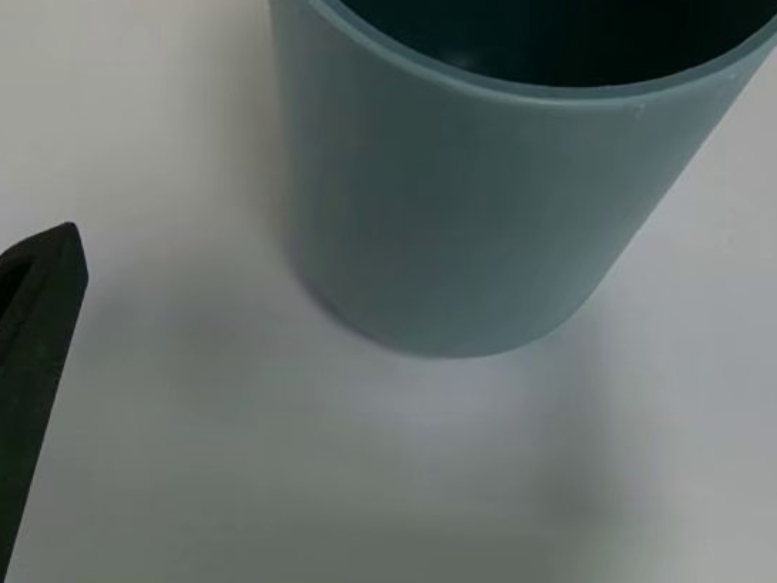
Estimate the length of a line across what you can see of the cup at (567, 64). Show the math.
Physical size ≈ 5.9 cm
Opposite edges: (277, 64), (759, 64)
Size in pixels = 759 - 277 = 482 px
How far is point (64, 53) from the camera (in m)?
0.226
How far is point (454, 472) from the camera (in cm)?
18.8
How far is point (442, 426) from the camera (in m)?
0.192
